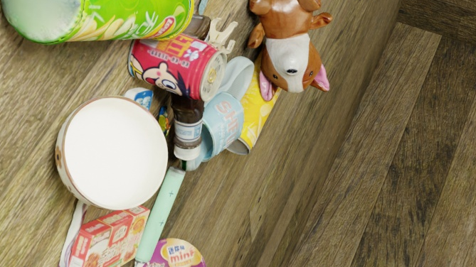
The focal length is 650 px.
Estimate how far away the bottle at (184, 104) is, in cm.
83.6
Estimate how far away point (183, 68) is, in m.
0.70
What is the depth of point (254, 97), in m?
1.12
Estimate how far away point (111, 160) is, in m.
0.62
